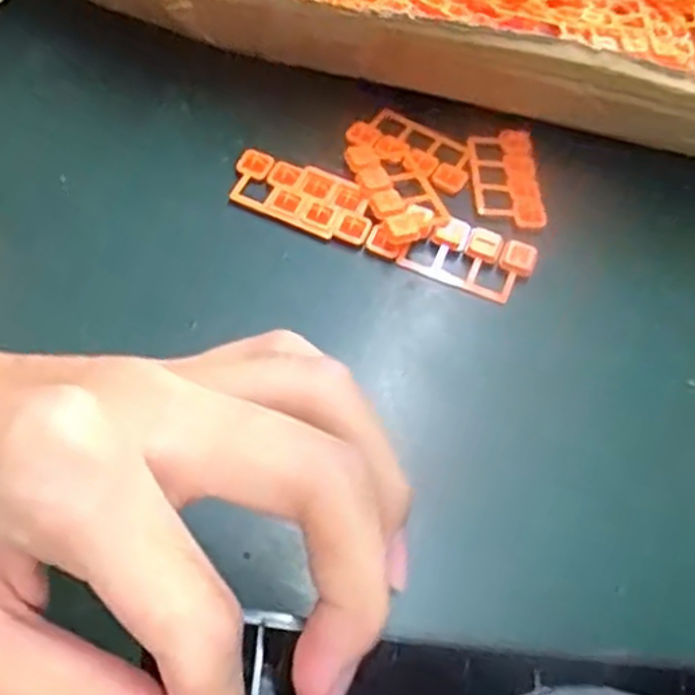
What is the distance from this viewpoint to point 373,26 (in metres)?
0.311

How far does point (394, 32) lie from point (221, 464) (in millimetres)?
224

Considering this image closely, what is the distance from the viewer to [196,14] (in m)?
0.322

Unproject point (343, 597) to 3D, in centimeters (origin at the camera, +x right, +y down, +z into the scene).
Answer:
(-0.1, 4.6, 14.6)

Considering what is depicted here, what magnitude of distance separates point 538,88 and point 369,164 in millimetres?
73

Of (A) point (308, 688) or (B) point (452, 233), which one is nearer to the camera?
(A) point (308, 688)

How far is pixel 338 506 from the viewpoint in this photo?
0.145 meters

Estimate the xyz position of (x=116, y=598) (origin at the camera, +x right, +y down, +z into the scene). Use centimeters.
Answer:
(-4.1, 4.4, 13.9)

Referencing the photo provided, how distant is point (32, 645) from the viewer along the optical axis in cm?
15.1

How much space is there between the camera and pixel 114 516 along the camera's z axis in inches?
5.30

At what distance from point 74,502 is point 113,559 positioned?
0.041 feet

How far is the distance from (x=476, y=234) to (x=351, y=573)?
0.199 m

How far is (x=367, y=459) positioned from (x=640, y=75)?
0.222 meters

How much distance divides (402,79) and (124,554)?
264 mm

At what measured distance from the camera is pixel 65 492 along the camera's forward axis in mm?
132

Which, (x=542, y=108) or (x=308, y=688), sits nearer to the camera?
(x=308, y=688)

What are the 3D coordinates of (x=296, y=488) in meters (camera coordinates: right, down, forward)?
(-0.010, 0.026, 0.146)

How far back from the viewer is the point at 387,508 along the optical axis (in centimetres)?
15.8

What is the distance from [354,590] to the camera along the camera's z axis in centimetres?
14.6

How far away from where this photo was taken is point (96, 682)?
0.497 ft
